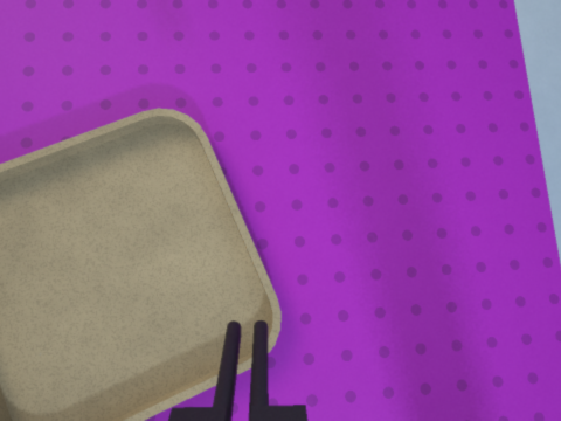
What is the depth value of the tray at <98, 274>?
Somewhere near 27.7 centimeters.
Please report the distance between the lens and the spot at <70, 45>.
The spot at <70, 45> sits about 30.4 centimeters away.
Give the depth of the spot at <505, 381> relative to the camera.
About 30.4 centimeters.
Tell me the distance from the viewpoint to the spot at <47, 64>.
Around 29.9 centimeters.
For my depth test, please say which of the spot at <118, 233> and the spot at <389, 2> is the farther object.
The spot at <389, 2> is the more distant one.
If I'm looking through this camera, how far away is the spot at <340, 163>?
31.6 centimeters.
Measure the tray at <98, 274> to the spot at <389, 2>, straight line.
Roughly 33.7 centimeters in a straight line.
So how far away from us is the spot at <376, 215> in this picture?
It's about 31.3 centimeters away.
